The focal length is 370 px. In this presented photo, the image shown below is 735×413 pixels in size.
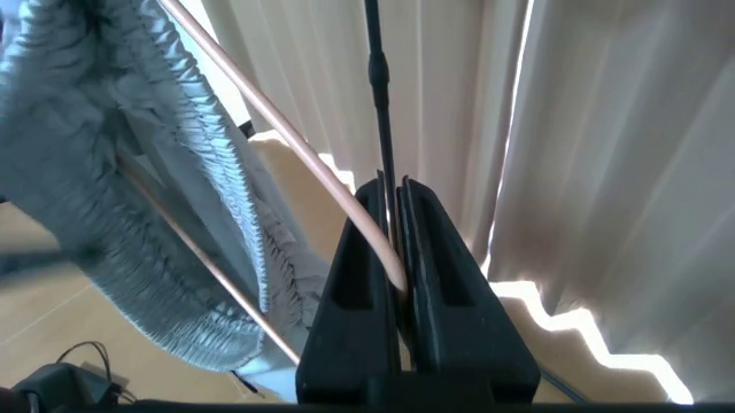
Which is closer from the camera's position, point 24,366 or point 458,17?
point 458,17

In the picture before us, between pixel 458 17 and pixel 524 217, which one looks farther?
pixel 524 217

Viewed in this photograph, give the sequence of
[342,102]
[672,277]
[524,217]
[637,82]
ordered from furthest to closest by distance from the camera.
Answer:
1. [342,102]
2. [524,217]
3. [672,277]
4. [637,82]

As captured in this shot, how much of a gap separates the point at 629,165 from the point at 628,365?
0.665m

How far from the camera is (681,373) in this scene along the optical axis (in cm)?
90.8

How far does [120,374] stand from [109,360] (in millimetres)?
84

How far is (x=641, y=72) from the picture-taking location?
0.547m

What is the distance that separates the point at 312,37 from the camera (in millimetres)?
1018

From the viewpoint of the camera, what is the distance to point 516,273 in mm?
1120

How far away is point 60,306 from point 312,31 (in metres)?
1.523

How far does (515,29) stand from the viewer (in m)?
0.615

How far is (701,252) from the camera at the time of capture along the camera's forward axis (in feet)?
2.212

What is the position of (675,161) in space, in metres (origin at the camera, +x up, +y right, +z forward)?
(0.077, 0.497, 0.600)

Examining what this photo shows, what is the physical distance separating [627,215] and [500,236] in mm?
354

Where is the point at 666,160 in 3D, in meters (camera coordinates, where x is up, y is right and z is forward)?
(0.080, 0.490, 0.609)

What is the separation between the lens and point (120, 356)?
1.329m

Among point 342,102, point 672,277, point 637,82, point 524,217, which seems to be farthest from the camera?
point 342,102

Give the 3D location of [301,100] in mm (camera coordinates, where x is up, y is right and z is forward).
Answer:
(374, -230, 1286)

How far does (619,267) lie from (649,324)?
0.632 feet

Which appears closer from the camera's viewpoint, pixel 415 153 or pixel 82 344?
pixel 415 153

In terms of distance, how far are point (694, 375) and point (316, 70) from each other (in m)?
1.261

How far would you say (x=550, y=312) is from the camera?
3.658 feet

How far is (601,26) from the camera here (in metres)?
0.542
